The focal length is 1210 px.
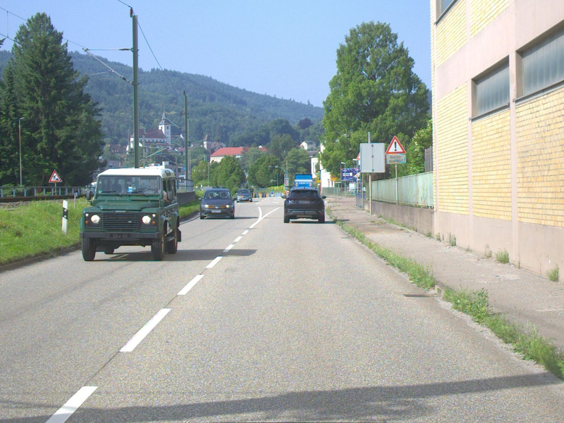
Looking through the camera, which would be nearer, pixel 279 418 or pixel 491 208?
pixel 279 418

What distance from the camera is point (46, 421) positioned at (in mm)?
7999

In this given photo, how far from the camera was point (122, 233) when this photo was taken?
26.1m

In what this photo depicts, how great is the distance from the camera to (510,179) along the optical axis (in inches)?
894

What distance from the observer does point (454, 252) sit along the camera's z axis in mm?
26439

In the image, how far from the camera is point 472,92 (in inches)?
1084

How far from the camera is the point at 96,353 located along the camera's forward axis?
1119 centimetres

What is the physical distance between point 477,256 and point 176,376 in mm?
15736

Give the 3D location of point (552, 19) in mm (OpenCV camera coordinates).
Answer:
(4198, -2964, 18733)

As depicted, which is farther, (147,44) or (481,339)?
(147,44)

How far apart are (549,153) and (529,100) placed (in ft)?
5.85

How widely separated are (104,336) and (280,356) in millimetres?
2302

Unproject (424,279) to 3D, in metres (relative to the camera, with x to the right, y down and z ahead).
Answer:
(2.31, 1.09, 19.60)

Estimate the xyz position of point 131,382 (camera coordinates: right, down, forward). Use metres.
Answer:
(-1.19, 1.34, 9.52)

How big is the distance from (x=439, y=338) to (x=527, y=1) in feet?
32.9

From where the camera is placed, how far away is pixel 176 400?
8779mm

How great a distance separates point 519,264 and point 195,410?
1408 centimetres

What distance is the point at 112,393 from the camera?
29.5ft

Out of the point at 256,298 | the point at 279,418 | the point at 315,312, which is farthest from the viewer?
the point at 256,298

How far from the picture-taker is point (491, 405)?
8.65m

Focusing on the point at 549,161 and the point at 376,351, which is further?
the point at 549,161

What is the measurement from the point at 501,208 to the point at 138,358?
14.3m

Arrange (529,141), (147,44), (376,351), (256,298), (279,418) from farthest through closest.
(147,44) > (529,141) > (256,298) > (376,351) > (279,418)
